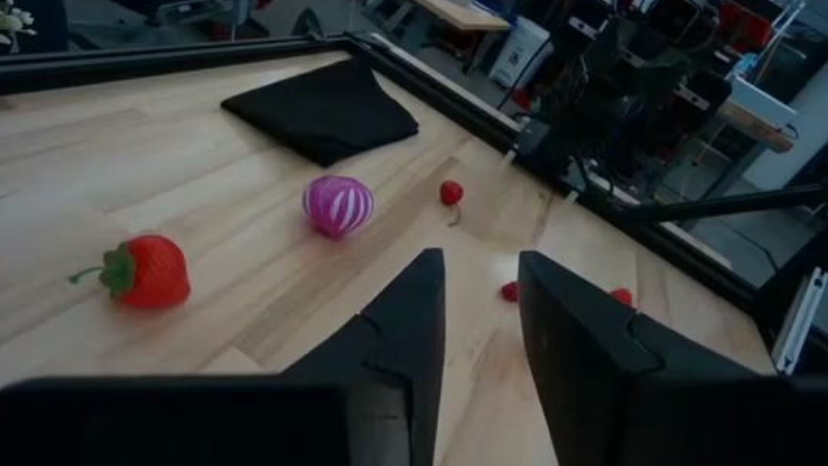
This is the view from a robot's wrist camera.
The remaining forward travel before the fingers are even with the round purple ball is 256 millimetres.
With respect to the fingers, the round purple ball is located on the left.
